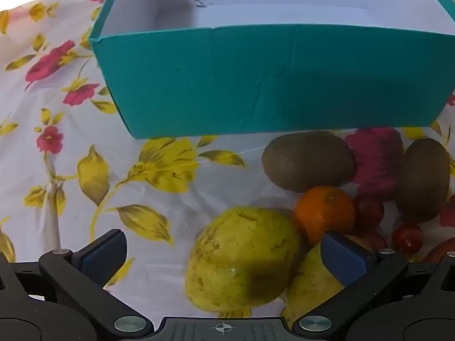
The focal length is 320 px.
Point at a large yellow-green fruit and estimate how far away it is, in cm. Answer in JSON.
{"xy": [243, 264], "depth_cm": 15.4}
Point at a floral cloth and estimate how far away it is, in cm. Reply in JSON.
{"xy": [11, 140], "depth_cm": 27.0}
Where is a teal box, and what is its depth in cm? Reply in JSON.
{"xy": [275, 81], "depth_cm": 20.8}
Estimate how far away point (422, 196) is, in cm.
19.3
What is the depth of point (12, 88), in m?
0.315
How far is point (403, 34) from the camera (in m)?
0.167
